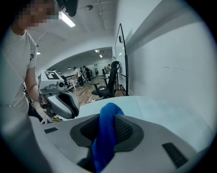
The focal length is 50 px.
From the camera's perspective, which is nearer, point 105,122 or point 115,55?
point 105,122

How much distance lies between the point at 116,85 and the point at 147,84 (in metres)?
1.608

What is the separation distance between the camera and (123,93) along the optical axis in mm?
1990

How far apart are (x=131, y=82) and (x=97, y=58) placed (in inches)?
150.15

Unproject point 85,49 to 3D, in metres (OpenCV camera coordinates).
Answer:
(-1.191, -2.010, 2.150)

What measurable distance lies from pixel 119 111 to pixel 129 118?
1.63 inches

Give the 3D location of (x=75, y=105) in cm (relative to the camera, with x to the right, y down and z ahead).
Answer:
(-8.8, 4.8, 11.9)

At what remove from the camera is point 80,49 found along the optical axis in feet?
7.007

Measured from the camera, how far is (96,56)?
3.852 m

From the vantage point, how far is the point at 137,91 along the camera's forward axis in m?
1.062

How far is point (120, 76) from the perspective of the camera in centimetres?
264.2

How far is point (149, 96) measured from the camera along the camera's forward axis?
0.649m

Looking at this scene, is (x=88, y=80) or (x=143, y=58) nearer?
(x=143, y=58)

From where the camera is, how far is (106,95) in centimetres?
118.9

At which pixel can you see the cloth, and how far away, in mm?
[104, 134], 74 mm

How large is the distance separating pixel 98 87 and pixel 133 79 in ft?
7.576

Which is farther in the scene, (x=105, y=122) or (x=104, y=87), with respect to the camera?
(x=104, y=87)

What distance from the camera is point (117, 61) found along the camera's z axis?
0.982 metres
